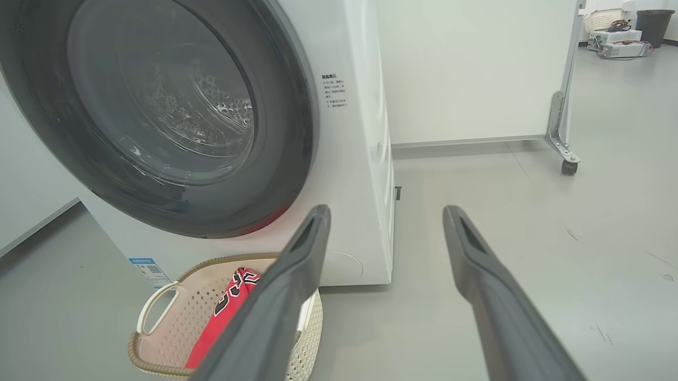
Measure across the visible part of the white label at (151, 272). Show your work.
Real span ≈ 8.6 cm
Opposite edges: (139, 258), (163, 285)
Span in pixels = √((163 - 139)² + (285 - 258)²) = 36 px
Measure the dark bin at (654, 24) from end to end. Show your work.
Real span ≈ 24.3 cm
Opposite edges: (637, 18), (666, 29)
Span in pixels = √((666 - 637)² + (29 - 18)²) = 31 px
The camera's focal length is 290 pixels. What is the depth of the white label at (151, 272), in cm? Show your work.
Distance = focal length × real span / span in pixels = 290 × 8.6 / 36 = 69.3 cm
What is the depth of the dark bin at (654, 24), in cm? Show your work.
Distance = focal length × real span / span in pixels = 290 × 24.3 / 31 = 227.3 cm
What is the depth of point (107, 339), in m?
0.631
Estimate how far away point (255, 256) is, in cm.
58.7
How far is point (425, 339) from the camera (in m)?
0.547
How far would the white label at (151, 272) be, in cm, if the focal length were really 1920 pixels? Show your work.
Distance = focal length × real span / span in pixels = 1920 × 8.6 / 36 = 458.7 cm
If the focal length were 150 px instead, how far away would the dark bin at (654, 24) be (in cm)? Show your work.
Distance = focal length × real span / span in pixels = 150 × 24.3 / 31 = 117.6 cm
